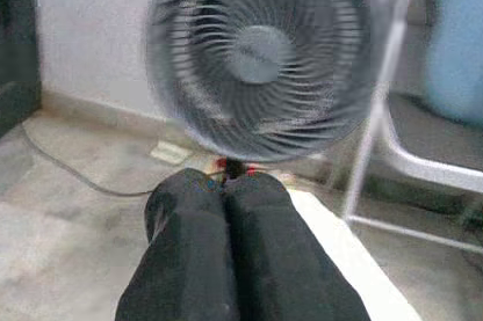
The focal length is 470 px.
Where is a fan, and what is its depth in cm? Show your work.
Position in the image: (268, 20)
Edge pixels: (149, 16), (378, 62)
Size in pixels = sqrt((378 - 149)**2 + (62 - 16)**2) = 234 px
Actual size ~ 24.3 cm
Depth = focal length * actual size / size in pixels = 470 * 24.3 / 234 = 48.8 cm
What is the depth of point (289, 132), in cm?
52.7
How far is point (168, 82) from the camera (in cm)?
54.1
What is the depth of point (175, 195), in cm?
8.4
